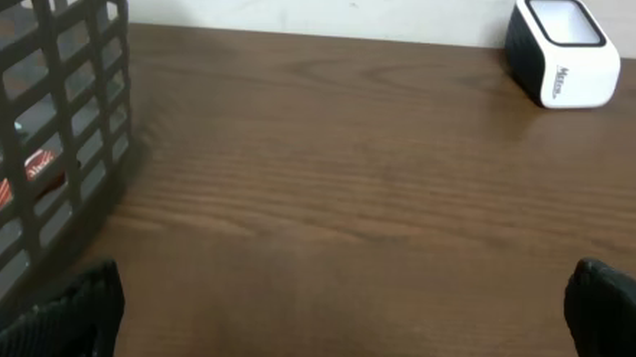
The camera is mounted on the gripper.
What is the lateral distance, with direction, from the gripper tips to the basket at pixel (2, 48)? Estimate: 13.2 cm left.
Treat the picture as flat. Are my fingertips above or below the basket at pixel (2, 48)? The fingertips appear below the basket at pixel (2, 48) in the picture.
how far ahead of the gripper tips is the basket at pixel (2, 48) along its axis Roughly 10.4 cm.
